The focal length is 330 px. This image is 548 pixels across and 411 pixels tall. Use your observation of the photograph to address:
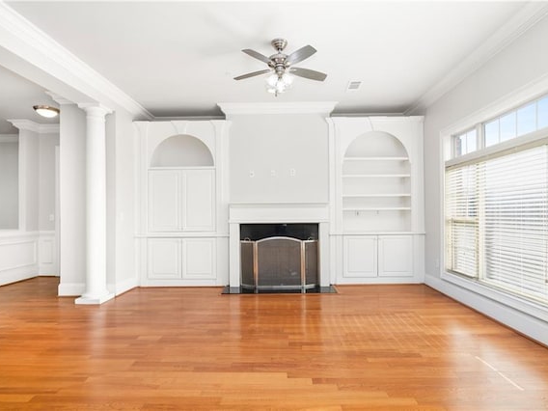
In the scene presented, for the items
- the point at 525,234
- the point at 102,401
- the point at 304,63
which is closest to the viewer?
the point at 102,401

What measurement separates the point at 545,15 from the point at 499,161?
4.31ft

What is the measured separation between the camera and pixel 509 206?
3.23m

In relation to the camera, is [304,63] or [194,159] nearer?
[304,63]

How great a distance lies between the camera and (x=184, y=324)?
3426 mm

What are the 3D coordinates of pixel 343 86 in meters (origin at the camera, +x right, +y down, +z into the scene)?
(0.93, -1.57, 4.39)

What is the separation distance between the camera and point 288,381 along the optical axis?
2235 millimetres

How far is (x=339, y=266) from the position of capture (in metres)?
5.17

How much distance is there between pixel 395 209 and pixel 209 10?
3920mm

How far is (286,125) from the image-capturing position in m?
5.20

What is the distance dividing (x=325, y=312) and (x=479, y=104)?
2.85 meters

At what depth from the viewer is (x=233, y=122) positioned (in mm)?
5209

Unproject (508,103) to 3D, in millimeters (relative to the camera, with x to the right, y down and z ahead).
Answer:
(2258, -978, 3168)

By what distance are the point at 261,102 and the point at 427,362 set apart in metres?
3.97

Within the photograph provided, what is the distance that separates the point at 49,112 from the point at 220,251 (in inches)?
128

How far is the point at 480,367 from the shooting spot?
2.40 metres

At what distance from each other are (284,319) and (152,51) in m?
3.09

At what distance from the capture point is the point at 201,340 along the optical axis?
2.99 meters

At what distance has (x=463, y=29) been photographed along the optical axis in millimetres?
3000

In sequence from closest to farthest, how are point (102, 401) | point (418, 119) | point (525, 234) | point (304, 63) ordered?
point (102, 401) → point (525, 234) → point (304, 63) → point (418, 119)

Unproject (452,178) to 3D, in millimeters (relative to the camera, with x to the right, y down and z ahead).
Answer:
(2349, -361, 4337)

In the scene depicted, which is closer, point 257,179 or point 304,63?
point 304,63

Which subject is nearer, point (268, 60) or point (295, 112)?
point (268, 60)
